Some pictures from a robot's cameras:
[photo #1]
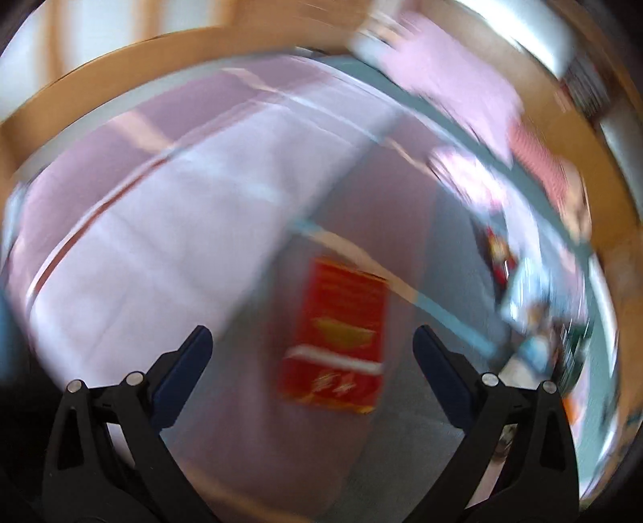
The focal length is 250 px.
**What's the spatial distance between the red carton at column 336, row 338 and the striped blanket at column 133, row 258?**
14.9cm

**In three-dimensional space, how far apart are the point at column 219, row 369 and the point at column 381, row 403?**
10.8cm

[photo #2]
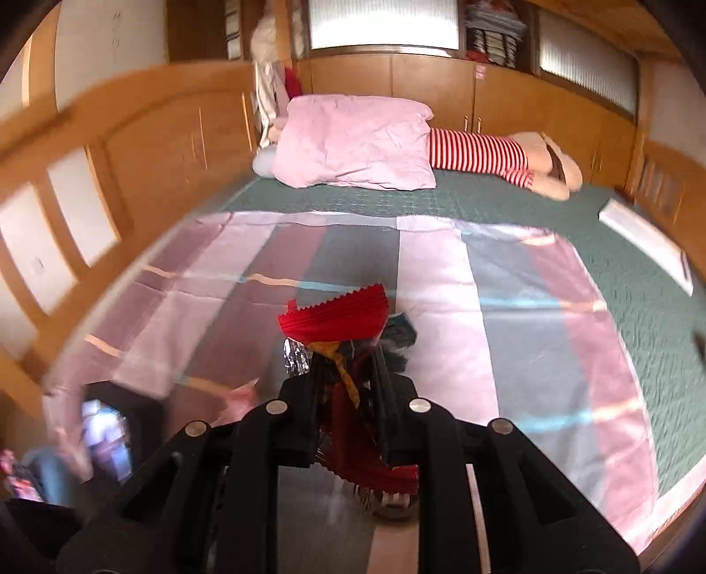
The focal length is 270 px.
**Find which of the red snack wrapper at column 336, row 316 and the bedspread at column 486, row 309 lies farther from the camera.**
the bedspread

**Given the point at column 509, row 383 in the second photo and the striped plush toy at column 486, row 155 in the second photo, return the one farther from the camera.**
the striped plush toy at column 486, row 155 in the second photo

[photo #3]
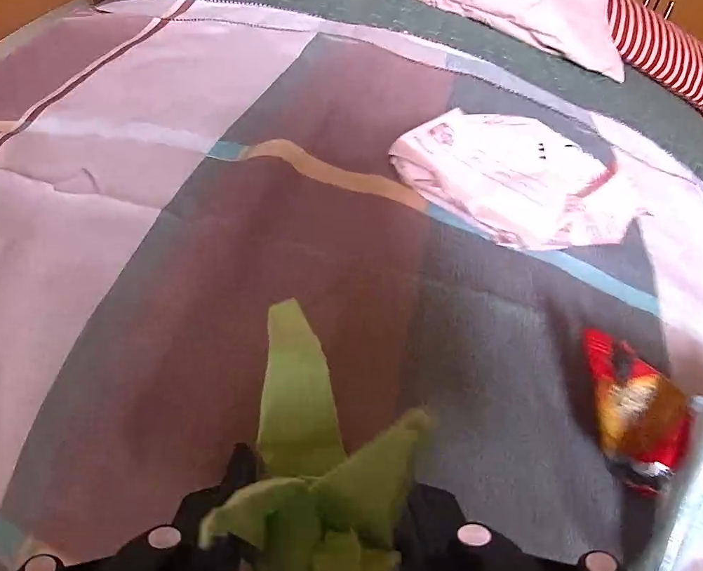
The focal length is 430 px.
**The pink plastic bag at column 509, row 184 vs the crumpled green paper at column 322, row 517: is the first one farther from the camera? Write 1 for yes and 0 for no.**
1

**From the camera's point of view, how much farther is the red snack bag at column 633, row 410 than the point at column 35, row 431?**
2.0cm

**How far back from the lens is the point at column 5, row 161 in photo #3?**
19.1cm

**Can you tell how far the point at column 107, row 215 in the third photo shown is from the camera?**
17.7cm

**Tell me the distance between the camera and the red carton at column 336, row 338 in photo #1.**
13.7cm

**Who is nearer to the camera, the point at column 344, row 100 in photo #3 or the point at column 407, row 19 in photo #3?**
the point at column 344, row 100 in photo #3

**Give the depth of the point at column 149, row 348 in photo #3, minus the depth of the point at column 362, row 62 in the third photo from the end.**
-45.8cm

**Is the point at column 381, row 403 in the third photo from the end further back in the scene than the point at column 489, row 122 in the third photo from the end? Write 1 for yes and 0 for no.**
0

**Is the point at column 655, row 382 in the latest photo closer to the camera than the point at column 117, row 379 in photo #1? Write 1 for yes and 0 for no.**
0

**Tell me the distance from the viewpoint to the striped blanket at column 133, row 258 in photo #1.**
14.3cm

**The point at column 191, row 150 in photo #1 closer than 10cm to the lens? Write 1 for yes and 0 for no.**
0

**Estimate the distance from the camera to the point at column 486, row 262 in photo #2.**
45.2cm

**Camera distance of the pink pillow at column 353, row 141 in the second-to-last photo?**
73.2cm

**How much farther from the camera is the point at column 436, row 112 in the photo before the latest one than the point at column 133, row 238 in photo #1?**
87.1cm

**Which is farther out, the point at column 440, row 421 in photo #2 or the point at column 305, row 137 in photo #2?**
the point at column 305, row 137 in photo #2

